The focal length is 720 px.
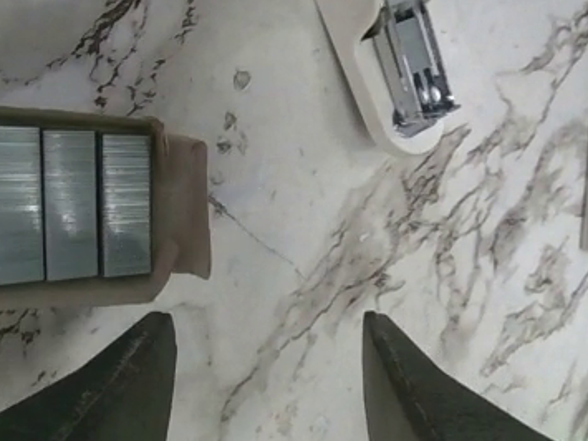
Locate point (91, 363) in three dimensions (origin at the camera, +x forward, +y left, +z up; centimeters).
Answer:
(11.1, 3.1, -2.2)

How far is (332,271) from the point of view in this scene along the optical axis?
23.0 cm

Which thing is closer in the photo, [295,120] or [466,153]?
[295,120]

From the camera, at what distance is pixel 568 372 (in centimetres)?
33.4

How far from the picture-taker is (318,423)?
235mm

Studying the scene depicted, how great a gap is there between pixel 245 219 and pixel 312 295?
3.7 centimetres

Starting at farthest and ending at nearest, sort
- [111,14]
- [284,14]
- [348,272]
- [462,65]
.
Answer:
[462,65] → [348,272] → [284,14] → [111,14]

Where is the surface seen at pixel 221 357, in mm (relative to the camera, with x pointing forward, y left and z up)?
(207, 21, -39)

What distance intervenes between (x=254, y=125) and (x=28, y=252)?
73 millimetres

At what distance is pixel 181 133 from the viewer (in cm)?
19.2

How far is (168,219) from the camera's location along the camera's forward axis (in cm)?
17.9

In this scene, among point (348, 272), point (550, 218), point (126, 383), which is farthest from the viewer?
point (550, 218)

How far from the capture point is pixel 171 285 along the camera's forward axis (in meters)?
0.193

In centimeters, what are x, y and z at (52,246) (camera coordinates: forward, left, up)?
(16.4, 5.5, -0.6)

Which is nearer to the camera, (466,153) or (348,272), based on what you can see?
(348,272)

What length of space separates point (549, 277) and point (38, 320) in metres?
0.223

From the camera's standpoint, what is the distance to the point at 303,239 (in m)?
0.221

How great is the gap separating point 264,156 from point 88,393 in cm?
12.0

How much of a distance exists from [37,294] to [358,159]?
0.357ft

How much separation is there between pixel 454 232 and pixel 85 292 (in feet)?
0.473

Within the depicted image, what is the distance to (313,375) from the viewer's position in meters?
0.230

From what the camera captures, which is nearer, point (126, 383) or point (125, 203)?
point (126, 383)

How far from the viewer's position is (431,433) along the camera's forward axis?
8.3 centimetres
